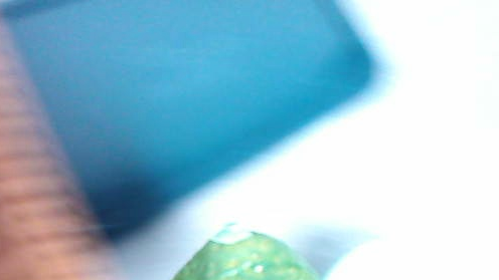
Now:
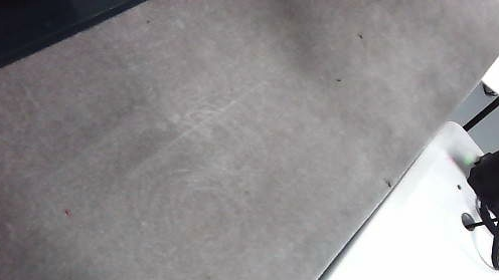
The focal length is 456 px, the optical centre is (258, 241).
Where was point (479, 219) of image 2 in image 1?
out of view
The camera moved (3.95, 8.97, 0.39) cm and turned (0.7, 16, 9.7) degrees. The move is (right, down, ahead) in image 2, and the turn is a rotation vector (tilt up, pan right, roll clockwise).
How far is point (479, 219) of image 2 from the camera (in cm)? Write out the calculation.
In image 1: out of view, so can't triangulate
Estimated depth ≈ 47.0 cm
